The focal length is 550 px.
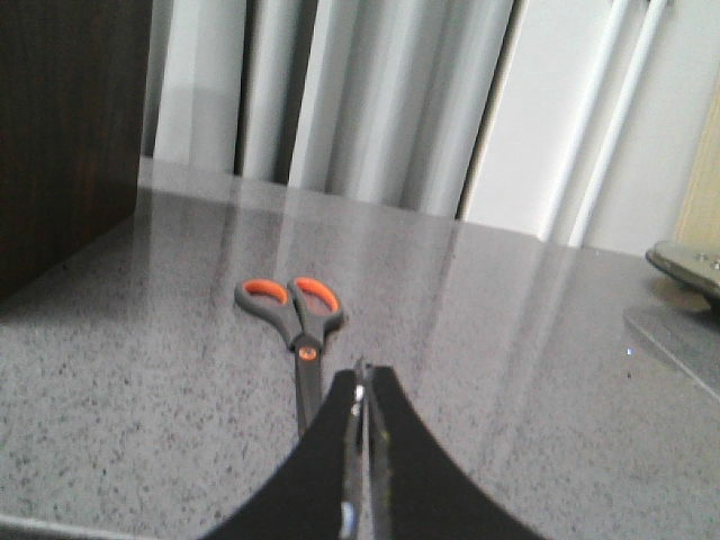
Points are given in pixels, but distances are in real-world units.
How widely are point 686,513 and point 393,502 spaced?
0.952 ft

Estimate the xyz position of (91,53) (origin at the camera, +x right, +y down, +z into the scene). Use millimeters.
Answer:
(-183, -137, 373)

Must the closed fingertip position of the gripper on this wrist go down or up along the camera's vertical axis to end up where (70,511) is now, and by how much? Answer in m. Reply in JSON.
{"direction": "down", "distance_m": 0.064}

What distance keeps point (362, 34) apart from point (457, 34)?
132 millimetres

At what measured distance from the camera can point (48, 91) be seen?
33.3 centimetres

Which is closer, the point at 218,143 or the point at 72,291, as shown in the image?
the point at 72,291

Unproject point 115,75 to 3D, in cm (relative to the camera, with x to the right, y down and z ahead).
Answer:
(-18.5, -13.5, 41.2)

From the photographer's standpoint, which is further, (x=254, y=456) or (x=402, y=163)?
(x=402, y=163)

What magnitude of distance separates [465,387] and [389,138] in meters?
0.49

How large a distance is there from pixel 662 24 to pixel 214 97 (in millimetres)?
628

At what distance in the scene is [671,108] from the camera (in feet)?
2.67

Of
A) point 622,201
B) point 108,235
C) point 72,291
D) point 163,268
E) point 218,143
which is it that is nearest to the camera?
point 72,291

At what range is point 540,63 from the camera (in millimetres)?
790

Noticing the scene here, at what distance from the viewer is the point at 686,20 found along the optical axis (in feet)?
2.55

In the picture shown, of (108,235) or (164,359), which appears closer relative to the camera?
(164,359)

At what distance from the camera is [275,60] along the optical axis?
74.1 cm

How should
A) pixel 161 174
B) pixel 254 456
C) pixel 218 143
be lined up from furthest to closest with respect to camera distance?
pixel 218 143 > pixel 161 174 > pixel 254 456

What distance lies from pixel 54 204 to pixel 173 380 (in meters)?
0.16

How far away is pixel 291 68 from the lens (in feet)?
2.51

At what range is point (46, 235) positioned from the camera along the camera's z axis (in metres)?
0.37

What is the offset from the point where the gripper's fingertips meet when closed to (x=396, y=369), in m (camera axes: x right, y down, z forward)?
(0.021, 0.042, 0.246)

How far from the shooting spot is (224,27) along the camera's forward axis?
71.8 cm

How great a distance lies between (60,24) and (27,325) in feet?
0.59

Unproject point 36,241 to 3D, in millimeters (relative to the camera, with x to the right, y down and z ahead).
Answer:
(-211, -11, 358)

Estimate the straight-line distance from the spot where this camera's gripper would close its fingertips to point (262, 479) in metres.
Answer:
0.15

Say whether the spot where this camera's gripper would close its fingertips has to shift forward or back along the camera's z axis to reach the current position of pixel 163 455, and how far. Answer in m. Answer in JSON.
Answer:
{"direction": "forward", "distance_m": 0.130}

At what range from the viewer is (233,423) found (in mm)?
277
